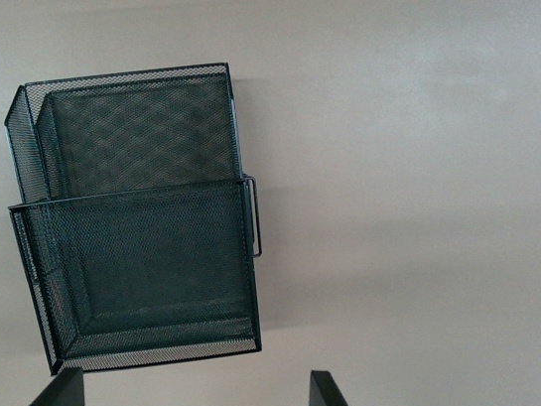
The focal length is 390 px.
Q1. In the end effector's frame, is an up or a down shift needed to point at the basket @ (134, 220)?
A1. It's up in the gripper's frame.

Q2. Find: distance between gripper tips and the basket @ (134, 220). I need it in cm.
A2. Something like 40.9 cm.

